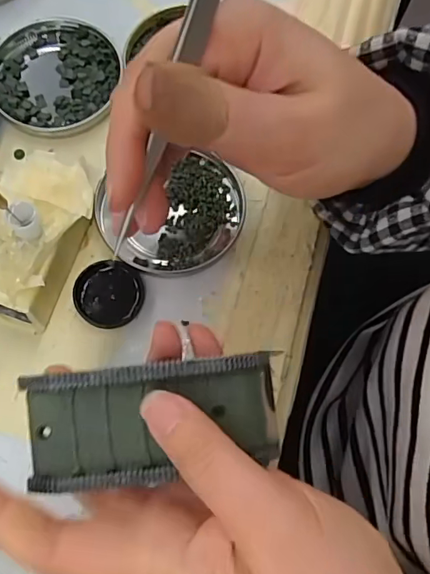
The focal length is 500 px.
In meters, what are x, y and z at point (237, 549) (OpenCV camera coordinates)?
(0.006, 0.081, 0.148)

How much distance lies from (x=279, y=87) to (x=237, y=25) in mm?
24

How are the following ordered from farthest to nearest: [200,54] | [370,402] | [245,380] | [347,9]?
1. [347,9]
2. [370,402]
3. [245,380]
4. [200,54]

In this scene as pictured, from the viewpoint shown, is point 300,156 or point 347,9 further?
point 347,9

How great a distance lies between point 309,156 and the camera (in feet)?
0.59

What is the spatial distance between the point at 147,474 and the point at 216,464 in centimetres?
3.4

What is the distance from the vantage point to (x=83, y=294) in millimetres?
257

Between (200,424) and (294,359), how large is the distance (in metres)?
0.10

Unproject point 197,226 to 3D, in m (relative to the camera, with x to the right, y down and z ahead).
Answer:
(-0.011, -0.031, 0.273)

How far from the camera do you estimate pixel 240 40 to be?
0.574 ft

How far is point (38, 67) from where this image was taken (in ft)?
1.01

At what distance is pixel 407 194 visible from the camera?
239mm

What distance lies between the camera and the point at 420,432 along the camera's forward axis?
223 millimetres

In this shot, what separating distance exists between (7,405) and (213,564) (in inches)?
5.37

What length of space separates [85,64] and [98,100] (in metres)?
0.03

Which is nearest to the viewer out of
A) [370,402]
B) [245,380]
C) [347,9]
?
[245,380]

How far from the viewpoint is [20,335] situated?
0.807 ft

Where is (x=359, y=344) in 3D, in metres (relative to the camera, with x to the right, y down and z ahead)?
(0.112, 0.048, 0.410)

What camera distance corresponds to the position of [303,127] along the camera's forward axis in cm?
17.4

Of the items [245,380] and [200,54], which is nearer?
[200,54]

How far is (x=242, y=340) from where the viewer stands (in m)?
0.26

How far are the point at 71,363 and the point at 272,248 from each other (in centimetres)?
12.4
